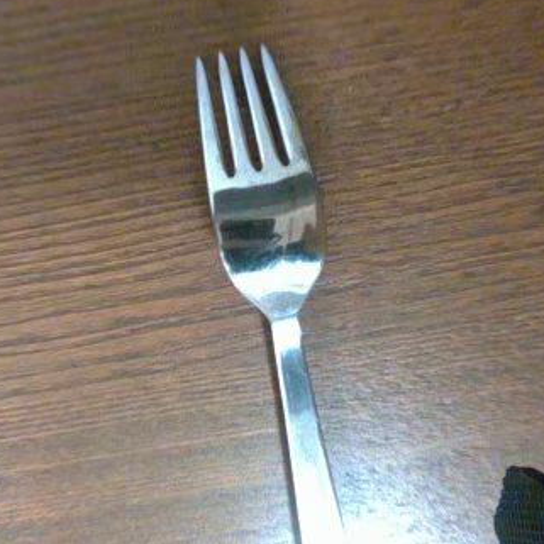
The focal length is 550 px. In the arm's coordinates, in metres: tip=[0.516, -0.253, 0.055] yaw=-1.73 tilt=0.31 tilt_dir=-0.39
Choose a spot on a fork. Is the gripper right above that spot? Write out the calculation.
Fork: pixel (265, 207)
Where the gripper would land: (213, 389)
Offset right in the picture ≈ 0.011 m
Offset up in the picture ≈ 0.050 m
Picture right, in the arm's axes = (cos(yaw), sin(yaw)) = (cos(-1.73), sin(-1.73)) = (-0.159, -0.987)
Picture up, in the arm's axes = (-sin(yaw), cos(yaw)) = (0.987, -0.159)
Move = offset right * picture right + offset up * picture up = 0.011 * (-0.159, -0.987) + 0.050 * (0.987, -0.159) = (0.048, -0.019) m
New position = tip + move = (0.516, -0.253) + (0.048, -0.019) = (0.564, -0.272) m
Distance to move = sqrt(0.048^2 + (-0.019)^2) = 0.052 m
Lined up (within 0.02 m)? 0.052 >= 0.02, so no
